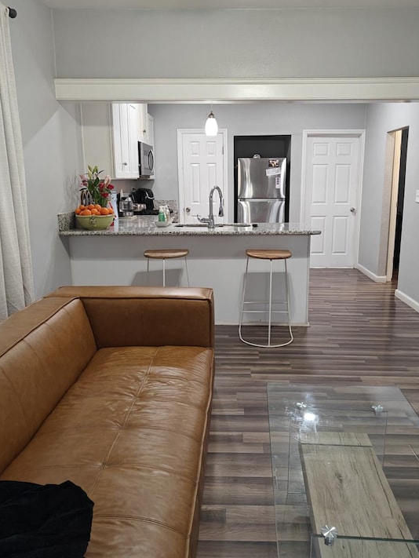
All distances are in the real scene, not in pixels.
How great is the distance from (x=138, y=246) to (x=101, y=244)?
0.34 meters

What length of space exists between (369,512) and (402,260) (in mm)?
4111

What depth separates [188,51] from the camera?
368cm

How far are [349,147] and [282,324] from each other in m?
3.57

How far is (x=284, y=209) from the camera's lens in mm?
6665

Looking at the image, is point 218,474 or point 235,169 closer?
point 218,474

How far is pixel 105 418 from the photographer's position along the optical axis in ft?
5.58

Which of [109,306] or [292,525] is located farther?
[109,306]

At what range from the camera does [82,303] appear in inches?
95.9

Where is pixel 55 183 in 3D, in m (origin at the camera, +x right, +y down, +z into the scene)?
(-1.29, -0.80, 3.68)

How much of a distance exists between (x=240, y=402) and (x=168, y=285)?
5.65 ft

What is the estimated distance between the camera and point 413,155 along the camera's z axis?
15.5 feet

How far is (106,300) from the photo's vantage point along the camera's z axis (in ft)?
8.03

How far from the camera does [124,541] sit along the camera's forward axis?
3.72 feet

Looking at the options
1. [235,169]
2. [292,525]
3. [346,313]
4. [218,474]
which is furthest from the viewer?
[235,169]

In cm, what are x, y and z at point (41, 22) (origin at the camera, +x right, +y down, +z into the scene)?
(-132, -202, 342)

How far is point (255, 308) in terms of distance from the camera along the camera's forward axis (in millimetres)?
4236

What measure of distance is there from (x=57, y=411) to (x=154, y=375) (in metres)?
0.47

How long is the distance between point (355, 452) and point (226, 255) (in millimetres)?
2621

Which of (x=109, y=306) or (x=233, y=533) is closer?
(x=233, y=533)

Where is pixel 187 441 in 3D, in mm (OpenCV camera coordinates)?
(-78, 592, 1607)

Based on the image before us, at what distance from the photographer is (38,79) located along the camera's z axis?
11.0 feet

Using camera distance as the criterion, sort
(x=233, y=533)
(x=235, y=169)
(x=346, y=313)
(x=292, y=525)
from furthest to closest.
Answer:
(x=235, y=169) → (x=346, y=313) → (x=233, y=533) → (x=292, y=525)
